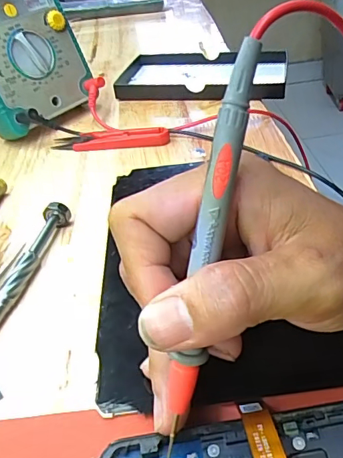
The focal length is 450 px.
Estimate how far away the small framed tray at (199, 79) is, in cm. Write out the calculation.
Edges: (116, 79), (287, 75)
Real size ≈ 18.5 cm
Apparent size = √((287 - 116)² + (79 - 75)²) = 171 px
Depth = focal length × real size / apparent size = 450 × 18.5 / 171 = 48.7 cm
